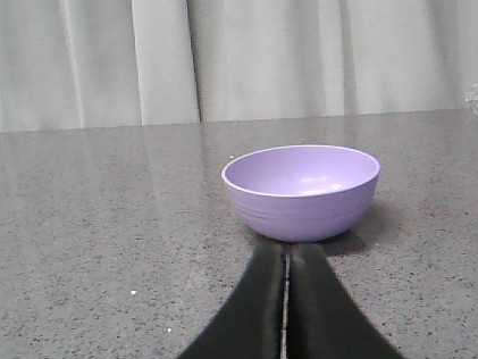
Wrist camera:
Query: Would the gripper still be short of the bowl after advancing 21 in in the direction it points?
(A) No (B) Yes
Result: A
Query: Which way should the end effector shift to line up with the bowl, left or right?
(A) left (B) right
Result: B
